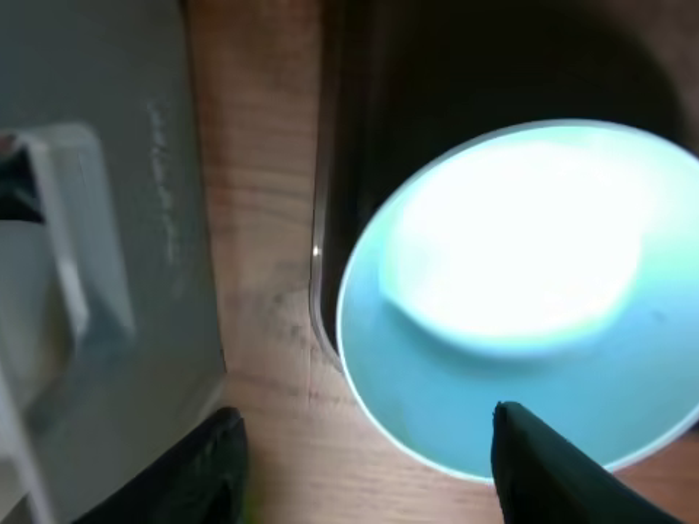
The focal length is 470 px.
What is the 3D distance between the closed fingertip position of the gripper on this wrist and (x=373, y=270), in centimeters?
7.5

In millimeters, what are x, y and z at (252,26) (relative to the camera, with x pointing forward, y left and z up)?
(156, 32, 78)

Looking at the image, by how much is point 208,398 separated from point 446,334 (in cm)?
10.3

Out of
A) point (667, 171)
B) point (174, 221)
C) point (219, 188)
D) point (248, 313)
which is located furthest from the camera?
point (248, 313)

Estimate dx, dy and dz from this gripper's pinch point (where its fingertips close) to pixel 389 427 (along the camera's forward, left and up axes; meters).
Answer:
(0.060, -0.012, -0.020)

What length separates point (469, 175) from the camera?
0.16 metres

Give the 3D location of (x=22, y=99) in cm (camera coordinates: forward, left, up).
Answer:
(9.3, 6.4, 3.2)

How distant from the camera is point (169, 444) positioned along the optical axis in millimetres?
167

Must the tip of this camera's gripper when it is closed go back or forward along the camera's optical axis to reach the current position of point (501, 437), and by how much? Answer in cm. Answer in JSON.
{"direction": "back", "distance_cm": 2.0}

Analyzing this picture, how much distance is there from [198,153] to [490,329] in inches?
5.12

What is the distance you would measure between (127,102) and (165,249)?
47 mm

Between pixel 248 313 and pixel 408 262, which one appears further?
pixel 248 313

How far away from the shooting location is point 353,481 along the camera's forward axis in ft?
0.76

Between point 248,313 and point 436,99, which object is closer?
point 436,99

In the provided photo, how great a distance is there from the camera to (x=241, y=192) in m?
0.18

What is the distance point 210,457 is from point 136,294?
7.5cm

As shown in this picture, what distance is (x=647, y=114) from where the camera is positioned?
6.12 inches

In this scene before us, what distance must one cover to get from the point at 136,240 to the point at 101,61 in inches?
1.88

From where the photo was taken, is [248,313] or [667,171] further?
[248,313]

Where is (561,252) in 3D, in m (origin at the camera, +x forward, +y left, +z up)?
(0.172, -0.078, 0.003)

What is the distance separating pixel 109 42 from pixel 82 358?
79 millimetres

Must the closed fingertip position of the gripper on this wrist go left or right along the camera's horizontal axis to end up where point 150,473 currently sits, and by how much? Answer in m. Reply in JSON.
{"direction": "left", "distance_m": 0.030}

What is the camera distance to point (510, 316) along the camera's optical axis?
184 mm

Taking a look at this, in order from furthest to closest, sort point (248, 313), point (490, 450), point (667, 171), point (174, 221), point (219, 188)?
point (248, 313) → point (219, 188) → point (174, 221) → point (667, 171) → point (490, 450)

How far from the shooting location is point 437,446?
0.534 ft

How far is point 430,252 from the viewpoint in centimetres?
17.6

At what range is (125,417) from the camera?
13.9 centimetres
